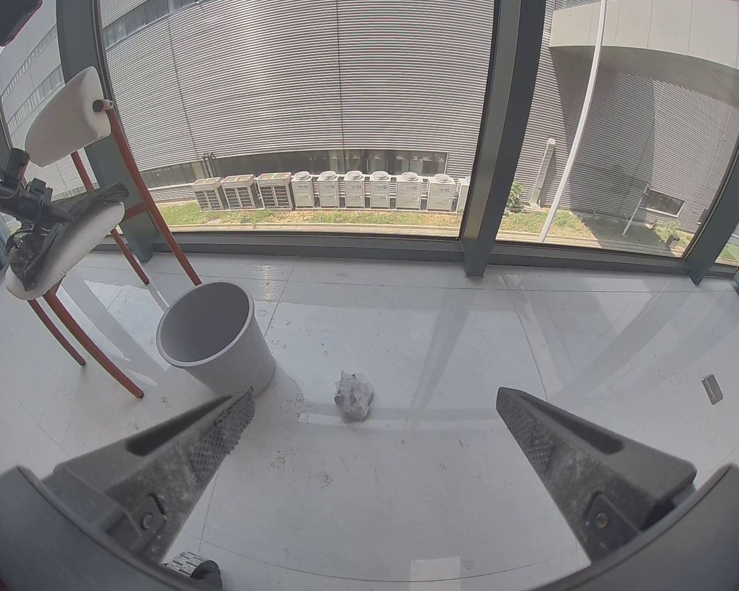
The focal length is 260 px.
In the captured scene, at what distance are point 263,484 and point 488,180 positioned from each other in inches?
38.34

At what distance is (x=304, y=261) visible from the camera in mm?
974

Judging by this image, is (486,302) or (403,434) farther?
(486,302)

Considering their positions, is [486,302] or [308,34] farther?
[486,302]

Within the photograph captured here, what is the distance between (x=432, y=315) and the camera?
31.06 inches

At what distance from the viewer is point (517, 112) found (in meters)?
0.491

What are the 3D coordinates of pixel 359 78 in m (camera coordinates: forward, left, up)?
(0.594, 0.033, 0.627)

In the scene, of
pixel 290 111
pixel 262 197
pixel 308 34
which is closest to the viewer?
pixel 308 34

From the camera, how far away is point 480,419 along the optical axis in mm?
566

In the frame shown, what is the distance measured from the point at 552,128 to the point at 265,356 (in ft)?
3.558

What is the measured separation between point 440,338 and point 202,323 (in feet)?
2.118

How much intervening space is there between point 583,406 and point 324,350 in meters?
0.739

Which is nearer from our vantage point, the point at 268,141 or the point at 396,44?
the point at 396,44

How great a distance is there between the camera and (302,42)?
1.692ft

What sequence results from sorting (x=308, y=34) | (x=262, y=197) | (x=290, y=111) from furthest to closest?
(x=262, y=197) → (x=290, y=111) → (x=308, y=34)

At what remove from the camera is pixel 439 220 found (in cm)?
92.5

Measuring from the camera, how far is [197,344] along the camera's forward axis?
581 millimetres

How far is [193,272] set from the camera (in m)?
0.779

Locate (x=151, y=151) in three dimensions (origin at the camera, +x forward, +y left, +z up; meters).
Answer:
(0.760, 0.908, 0.567)

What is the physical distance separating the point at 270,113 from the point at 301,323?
0.682 meters

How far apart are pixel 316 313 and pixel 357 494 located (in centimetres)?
51.0

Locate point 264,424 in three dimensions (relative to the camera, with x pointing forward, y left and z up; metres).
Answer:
(0.567, 0.252, -0.314)

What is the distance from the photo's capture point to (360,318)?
2.586 ft
